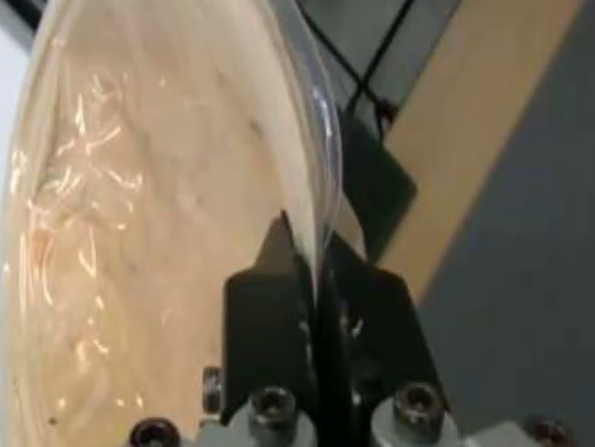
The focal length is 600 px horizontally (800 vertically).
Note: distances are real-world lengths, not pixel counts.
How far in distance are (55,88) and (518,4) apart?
1.788ft

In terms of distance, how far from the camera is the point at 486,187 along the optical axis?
0.508m

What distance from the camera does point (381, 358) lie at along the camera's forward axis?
0.108 metres

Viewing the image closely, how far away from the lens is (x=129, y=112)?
0.198 metres

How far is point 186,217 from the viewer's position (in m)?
0.193

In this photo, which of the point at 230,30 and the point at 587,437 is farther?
the point at 587,437

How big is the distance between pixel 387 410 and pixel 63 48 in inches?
6.13

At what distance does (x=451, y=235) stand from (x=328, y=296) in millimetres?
406

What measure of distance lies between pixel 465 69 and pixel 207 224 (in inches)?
20.95

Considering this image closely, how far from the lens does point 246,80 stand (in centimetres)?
15.7

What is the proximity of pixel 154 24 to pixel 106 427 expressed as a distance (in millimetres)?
98

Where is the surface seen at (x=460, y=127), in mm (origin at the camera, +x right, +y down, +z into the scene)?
(157, -69, 603)

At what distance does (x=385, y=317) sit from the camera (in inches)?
4.62

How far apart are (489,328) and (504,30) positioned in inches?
12.00

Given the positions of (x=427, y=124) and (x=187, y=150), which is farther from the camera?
(x=427, y=124)

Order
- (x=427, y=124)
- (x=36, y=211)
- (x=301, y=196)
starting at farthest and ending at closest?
(x=427, y=124) > (x=36, y=211) > (x=301, y=196)

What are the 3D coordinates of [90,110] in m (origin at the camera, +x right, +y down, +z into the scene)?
(-0.071, -0.029, 0.203)

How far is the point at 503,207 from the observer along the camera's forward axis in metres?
0.473

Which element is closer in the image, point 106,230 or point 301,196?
point 301,196

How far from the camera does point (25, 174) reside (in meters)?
0.210

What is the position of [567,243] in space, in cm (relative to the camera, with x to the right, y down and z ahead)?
(17.0, 1.0, 39.5)

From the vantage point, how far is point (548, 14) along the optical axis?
57.1cm

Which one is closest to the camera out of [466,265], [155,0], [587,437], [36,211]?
[155,0]
